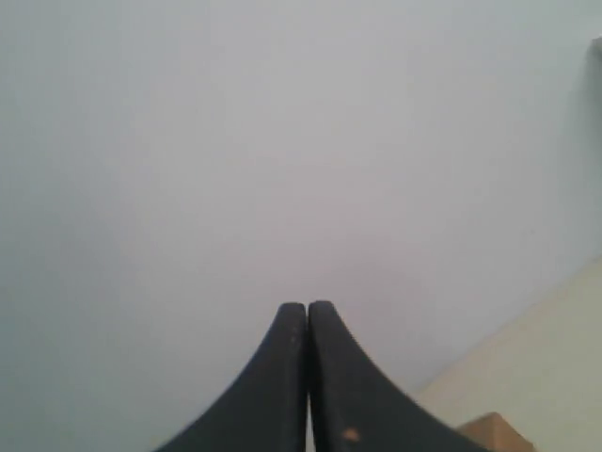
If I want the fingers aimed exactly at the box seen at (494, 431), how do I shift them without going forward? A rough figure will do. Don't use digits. six inches to the right, then eight inches down
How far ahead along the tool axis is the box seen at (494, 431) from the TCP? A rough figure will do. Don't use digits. seven inches
